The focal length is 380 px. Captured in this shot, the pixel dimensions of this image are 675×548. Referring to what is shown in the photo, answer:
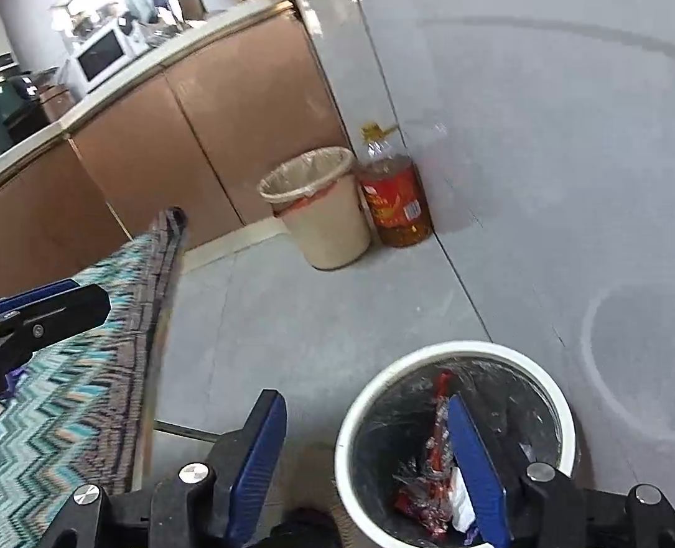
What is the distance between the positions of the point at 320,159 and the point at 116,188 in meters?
0.766

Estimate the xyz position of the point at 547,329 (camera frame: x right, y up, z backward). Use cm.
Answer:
(23.4, -5.9, -38.0)

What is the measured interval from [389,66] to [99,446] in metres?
0.855

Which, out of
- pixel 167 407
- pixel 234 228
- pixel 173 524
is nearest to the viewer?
pixel 173 524

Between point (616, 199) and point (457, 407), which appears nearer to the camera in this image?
point (457, 407)

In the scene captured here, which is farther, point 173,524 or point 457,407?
point 457,407

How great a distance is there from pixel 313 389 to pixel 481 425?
0.755 metres

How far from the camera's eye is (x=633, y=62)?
0.116m

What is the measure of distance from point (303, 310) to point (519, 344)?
621mm

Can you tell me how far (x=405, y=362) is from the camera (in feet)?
1.427

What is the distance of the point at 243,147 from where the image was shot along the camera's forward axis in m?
1.188

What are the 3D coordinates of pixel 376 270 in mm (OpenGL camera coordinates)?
(105, 9, -1044)

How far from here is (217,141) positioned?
1165mm

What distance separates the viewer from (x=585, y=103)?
0.172 m

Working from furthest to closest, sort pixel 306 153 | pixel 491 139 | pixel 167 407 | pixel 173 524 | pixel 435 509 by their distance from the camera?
pixel 306 153 → pixel 167 407 → pixel 435 509 → pixel 491 139 → pixel 173 524

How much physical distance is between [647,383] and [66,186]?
145.8 centimetres

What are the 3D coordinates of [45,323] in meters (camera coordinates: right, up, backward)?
(-0.116, -0.017, -0.118)

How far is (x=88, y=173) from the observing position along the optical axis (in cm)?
115.6

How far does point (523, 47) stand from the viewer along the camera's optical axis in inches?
8.31

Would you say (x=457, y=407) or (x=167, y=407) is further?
(x=167, y=407)

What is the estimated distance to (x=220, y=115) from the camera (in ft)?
3.658

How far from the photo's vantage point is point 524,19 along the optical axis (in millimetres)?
190

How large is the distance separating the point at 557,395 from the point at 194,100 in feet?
3.997
